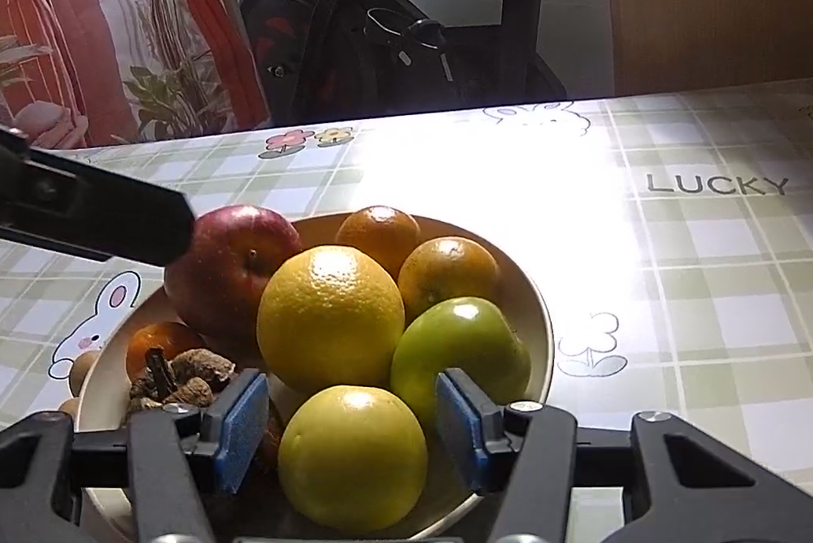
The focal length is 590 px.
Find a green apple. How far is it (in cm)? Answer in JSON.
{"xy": [460, 347], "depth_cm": 18.3}
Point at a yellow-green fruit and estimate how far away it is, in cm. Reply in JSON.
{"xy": [353, 458], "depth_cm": 14.4}
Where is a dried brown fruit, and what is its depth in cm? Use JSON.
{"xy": [184, 372], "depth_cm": 18.2}
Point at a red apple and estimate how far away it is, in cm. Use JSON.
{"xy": [227, 269], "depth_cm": 24.6}
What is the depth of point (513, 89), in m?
1.006
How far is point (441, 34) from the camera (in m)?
0.993
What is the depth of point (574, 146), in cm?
36.9
